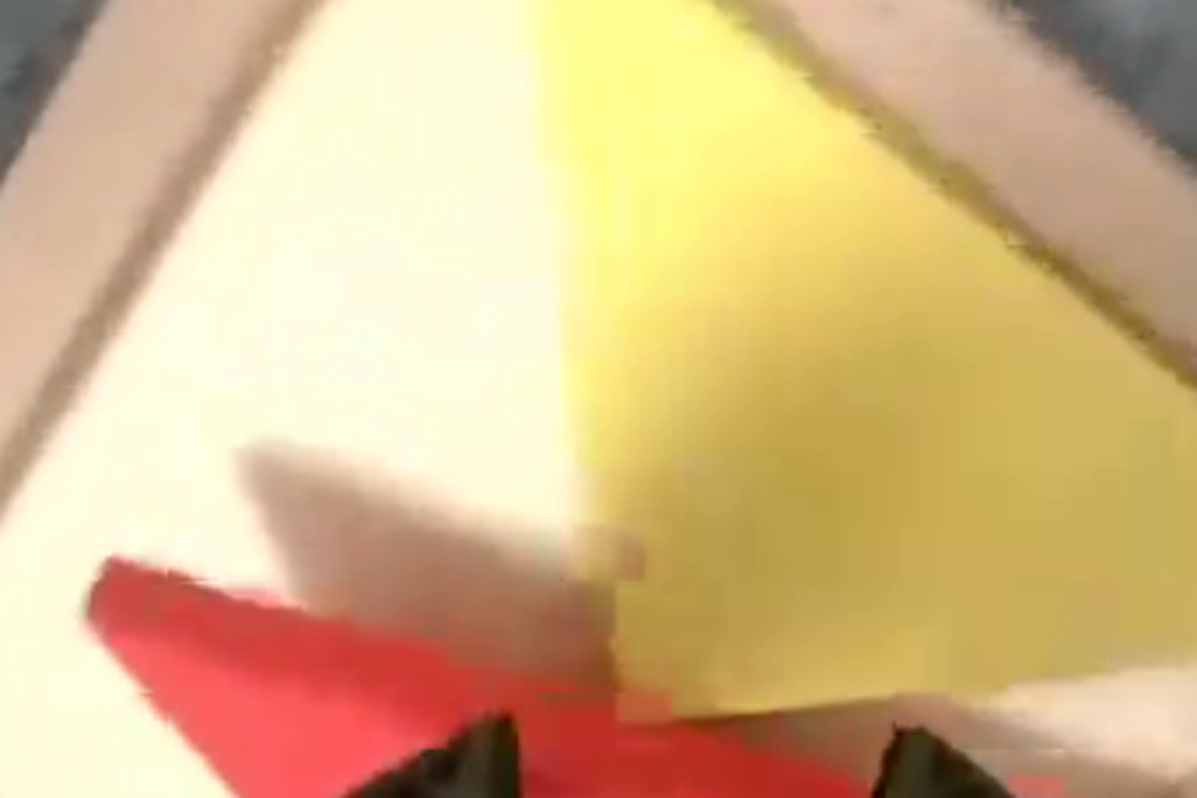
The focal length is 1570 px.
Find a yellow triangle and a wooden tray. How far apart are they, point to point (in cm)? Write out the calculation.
Yellow triangle: at (890, 470), depth ~ 12.2 cm
Wooden tray: at (316, 411), depth ~ 12.7 cm
Difference in the image plane ~ 4.6 cm
Depth difference = 12.7 - 12.2 = 0.5 cm
Distance = sqrt(difference in the image plane**2 + depth difference**2) = sqrt(4.6**2 + 0.5**2) = 4.6 cm
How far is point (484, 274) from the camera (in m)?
0.120
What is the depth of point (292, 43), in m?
0.111
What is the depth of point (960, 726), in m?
0.142
